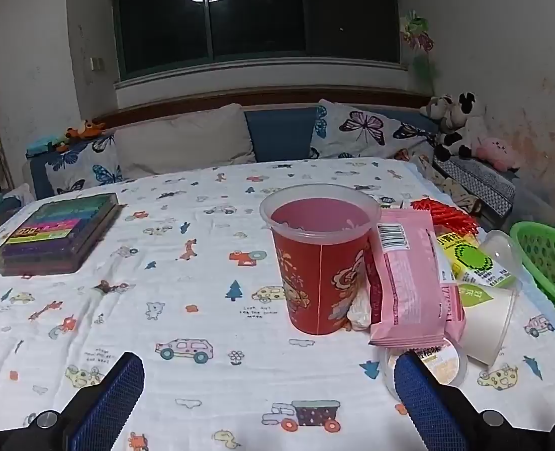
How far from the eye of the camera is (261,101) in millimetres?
1622

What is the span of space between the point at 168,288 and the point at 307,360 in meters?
0.183

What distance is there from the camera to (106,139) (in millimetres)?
1262

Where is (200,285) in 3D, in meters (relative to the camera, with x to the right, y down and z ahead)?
(-0.086, 0.066, 0.335)

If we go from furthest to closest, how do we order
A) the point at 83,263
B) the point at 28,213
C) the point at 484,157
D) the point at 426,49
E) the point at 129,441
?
the point at 426,49
the point at 484,157
the point at 28,213
the point at 83,263
the point at 129,441

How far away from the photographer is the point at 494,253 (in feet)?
0.956

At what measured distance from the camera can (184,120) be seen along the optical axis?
1.263 m

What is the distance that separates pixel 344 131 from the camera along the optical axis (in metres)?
1.311

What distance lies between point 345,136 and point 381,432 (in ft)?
4.194

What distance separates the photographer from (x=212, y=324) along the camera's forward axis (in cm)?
28.1

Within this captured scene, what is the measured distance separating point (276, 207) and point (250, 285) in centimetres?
11.3

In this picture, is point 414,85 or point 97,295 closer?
point 97,295

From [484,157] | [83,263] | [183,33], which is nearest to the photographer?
[83,263]

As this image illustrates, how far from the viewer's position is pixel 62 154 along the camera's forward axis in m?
1.276

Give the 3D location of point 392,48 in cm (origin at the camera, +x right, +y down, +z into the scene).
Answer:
(87.1, -138.2, 197.3)

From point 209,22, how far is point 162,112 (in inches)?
34.97

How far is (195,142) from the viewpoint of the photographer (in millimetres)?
1249

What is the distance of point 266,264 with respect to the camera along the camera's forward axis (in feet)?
1.193

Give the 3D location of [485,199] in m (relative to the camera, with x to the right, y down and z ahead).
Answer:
(0.842, -0.133, 1.054)

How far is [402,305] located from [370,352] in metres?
0.069

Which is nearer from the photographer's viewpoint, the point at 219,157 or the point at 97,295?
the point at 97,295

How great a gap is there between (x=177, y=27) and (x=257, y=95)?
3.173 ft

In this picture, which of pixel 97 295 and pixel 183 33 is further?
pixel 183 33
